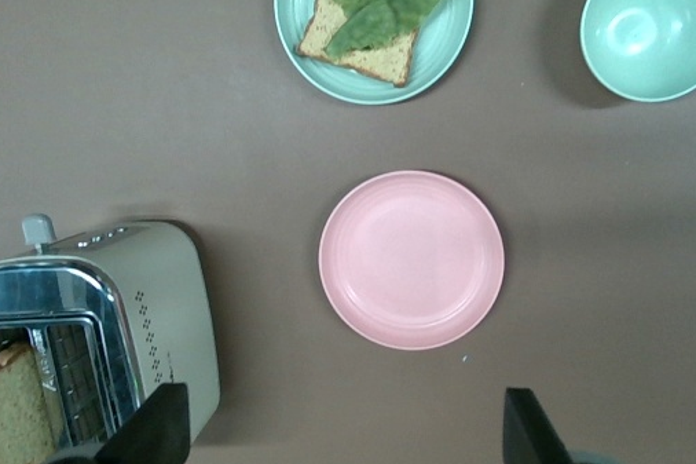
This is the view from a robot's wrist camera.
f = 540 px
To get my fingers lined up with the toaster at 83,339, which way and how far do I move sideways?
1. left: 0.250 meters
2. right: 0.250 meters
1. left: 0.250 meters
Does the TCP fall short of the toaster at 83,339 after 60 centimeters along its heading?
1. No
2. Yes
1. No
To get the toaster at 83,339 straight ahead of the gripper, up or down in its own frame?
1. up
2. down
2. down
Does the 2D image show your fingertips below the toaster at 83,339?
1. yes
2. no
1. yes
